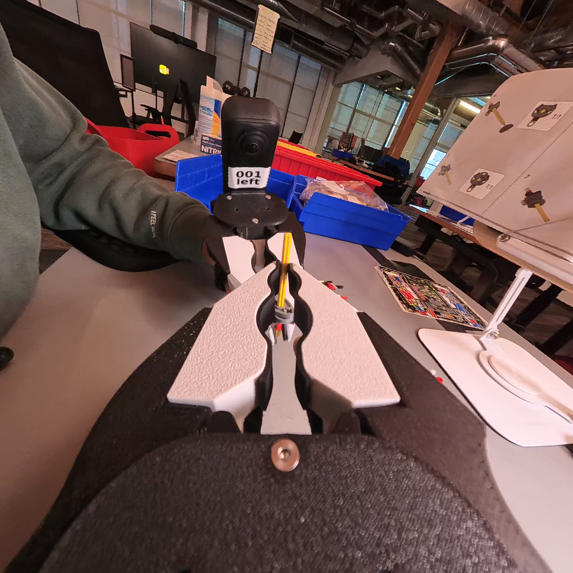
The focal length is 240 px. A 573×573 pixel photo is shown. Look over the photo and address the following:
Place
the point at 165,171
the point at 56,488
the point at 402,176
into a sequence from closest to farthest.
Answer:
the point at 56,488, the point at 165,171, the point at 402,176

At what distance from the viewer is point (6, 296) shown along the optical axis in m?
0.187

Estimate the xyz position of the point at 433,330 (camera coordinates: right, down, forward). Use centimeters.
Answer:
(23.5, 7.0, 38.5)

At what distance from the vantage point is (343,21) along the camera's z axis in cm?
422.2

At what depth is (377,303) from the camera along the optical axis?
0.414m

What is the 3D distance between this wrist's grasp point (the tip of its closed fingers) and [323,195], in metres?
0.455

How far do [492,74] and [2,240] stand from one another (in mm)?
6001

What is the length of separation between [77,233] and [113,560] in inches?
15.04

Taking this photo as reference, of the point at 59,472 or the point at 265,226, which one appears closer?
the point at 59,472

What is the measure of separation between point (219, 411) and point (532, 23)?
567.9 centimetres

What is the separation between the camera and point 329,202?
1.860 ft

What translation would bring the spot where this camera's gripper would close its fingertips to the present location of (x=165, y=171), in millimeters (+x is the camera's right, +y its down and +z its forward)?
(-324, -295, 493)

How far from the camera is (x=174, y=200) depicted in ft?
1.024

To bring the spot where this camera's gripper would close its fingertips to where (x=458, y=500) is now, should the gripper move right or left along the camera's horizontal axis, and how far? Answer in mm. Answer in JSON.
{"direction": "right", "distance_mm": 31}

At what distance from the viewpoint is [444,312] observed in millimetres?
457

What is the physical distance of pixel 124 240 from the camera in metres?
0.327

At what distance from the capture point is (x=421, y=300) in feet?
1.553

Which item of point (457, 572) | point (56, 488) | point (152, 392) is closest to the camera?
point (457, 572)

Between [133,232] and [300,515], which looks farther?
[133,232]

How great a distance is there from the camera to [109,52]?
4.890m

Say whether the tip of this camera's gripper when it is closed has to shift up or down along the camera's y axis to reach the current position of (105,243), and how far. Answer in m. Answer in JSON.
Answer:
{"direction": "up", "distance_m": 0.041}

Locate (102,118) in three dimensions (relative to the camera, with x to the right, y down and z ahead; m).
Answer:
(-0.748, -0.681, 0.977)

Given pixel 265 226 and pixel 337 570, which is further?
pixel 265 226

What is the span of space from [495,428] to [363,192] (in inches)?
25.13

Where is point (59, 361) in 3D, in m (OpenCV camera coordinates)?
(-0.179, 0.059, 0.189)

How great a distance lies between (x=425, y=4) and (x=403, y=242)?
4166 millimetres

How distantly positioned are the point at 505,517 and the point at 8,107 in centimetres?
41.0
